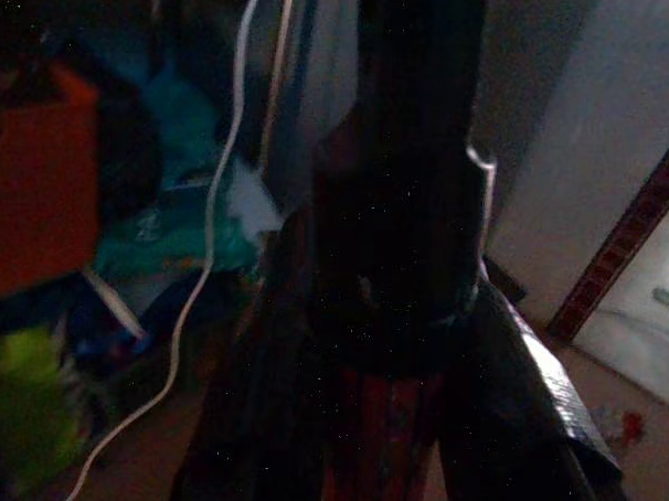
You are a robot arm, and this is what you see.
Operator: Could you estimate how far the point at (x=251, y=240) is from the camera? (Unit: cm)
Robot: around 65.3 centimetres
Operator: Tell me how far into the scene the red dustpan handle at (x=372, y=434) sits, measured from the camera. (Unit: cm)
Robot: around 6.8 centimetres
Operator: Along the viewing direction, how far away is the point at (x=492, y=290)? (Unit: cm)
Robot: around 6.9 centimetres
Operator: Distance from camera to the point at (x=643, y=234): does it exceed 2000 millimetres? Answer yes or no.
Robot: no
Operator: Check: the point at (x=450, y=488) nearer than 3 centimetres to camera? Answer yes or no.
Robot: no
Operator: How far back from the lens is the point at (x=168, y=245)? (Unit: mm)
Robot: around 597 millimetres
